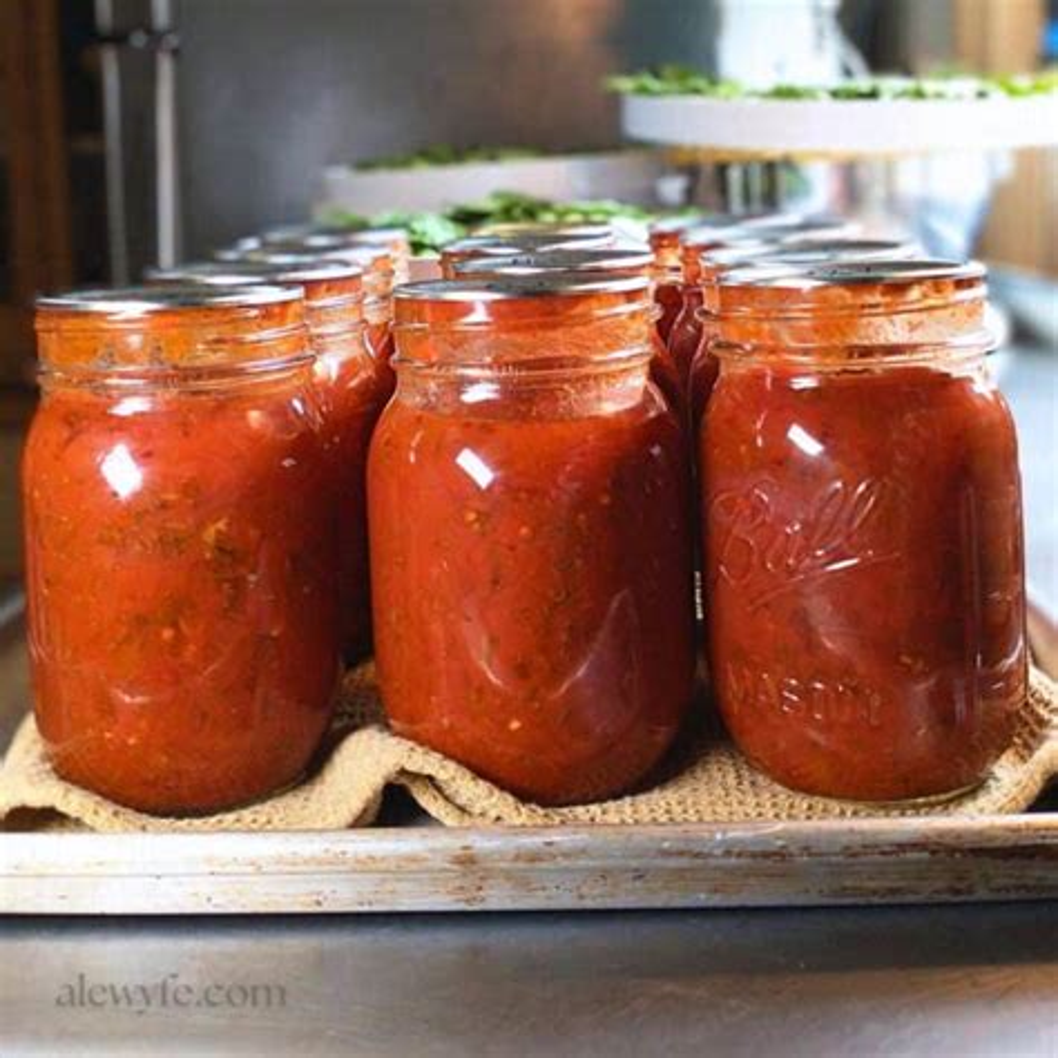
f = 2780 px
the silver metal lid seen at x=168, y=297 observed depth:
27 inches
the glass mason jar seen at x=864, y=530 depth (from camera):
26 inches
the glass mason jar seen at x=864, y=530 distance from the silver metal lid seen at x=168, y=297:
7 inches
range to the surface at x=177, y=306:
27 inches
the surface at x=177, y=306–the surface at x=583, y=733 distance:
6 inches
